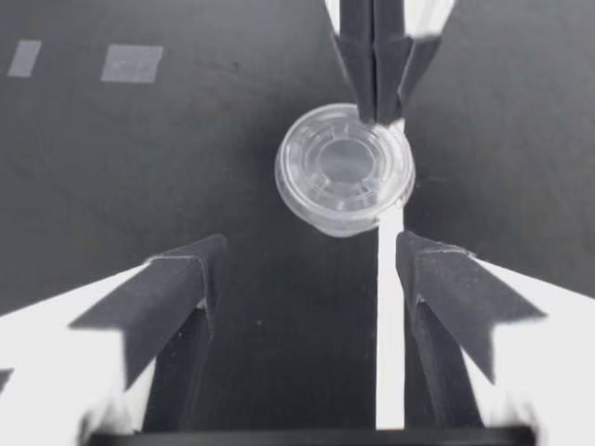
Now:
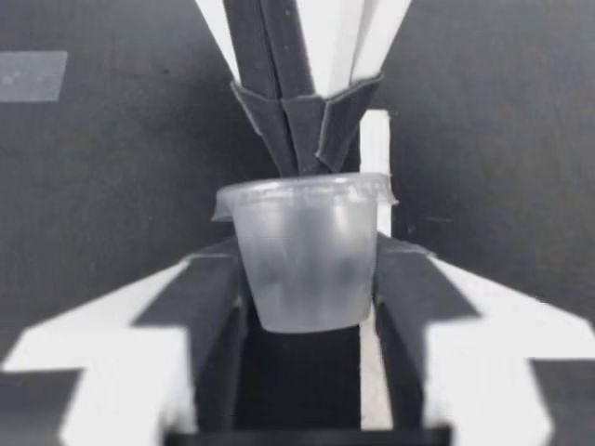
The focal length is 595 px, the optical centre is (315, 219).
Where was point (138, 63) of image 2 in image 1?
[216, 58]
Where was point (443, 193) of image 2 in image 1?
[445, 167]
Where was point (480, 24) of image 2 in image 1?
[480, 45]
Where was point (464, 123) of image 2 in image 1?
[464, 117]
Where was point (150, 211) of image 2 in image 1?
[221, 166]
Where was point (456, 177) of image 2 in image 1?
[456, 156]
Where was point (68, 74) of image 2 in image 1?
[162, 63]
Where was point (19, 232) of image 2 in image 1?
[122, 175]
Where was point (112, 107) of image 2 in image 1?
[195, 89]
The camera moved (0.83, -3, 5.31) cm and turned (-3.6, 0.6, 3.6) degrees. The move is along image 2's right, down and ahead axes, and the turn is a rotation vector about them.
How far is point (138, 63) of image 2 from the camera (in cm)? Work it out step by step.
In image 1: (216, 58)
Lens distortion: small
Without the rotation = (216, 58) rotated by (3.6, -0.6, -3.6) degrees = (196, 24)
Disparity in x = 196 − 138 = 58 px
Pixels from centre = 196 − 315 = -119 px
Depth = (focal length × move right − pixels from centre × move ahead) / disparity = (595 × 0.83 − (-119) × 5.31) / 58 = (493.85 − (-631.89)) / 58 = 1125.74 / 58 = 19.4 cm
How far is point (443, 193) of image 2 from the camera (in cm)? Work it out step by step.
In image 1: (445, 167)
Lens distortion: small
Without the rotation = (445, 167) rotated by (3.6, -0.6, -3.6) degrees = (435, 121)
Disparity in y = 121 − 193 = -72 px
Pixels from centre = 121 − 219 = -98 px
Depth = (focal length × move down − pixels from centre × move ahead) / disparity = (595 × (-3) − (-98) × 5.31) / (-72) = (-1785 − (-520.38)) / (-72) = -1264.62 / (-72) = 17.6 cm
